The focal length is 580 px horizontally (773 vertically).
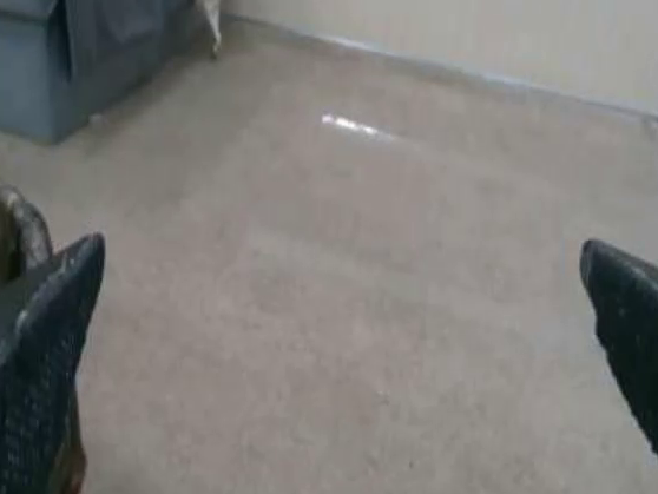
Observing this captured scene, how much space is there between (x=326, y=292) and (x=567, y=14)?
0.96m

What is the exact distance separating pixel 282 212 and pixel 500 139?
559mm

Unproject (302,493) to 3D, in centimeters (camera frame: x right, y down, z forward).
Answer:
(-2.6, 17.6, 54.6)

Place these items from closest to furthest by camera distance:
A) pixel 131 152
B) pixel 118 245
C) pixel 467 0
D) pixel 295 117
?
pixel 118 245 < pixel 131 152 < pixel 295 117 < pixel 467 0

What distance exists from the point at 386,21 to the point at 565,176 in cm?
54.7

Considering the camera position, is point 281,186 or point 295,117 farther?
point 295,117

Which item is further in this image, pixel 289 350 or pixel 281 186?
pixel 281 186

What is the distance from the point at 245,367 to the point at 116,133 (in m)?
0.51

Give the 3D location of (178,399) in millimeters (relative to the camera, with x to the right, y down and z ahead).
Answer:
(-161, 122, 601)

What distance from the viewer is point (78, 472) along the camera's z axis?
386 millimetres

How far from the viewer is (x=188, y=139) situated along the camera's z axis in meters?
1.02

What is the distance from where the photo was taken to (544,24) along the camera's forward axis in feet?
4.69

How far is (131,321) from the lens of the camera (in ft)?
2.21

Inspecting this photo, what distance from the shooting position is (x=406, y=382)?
68.4 cm

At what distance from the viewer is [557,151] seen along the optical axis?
124.8 cm

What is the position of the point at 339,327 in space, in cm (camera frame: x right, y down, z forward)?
(1.1, 7.6, 73.3)

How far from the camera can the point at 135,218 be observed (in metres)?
0.82

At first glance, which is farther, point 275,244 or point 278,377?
point 275,244

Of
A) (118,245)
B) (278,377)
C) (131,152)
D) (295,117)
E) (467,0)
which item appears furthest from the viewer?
(467,0)

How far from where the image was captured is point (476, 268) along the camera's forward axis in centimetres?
88.6

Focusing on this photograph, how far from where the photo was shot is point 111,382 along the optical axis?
1.965 ft

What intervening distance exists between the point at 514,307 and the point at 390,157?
1.165 ft

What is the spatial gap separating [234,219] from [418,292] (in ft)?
0.92
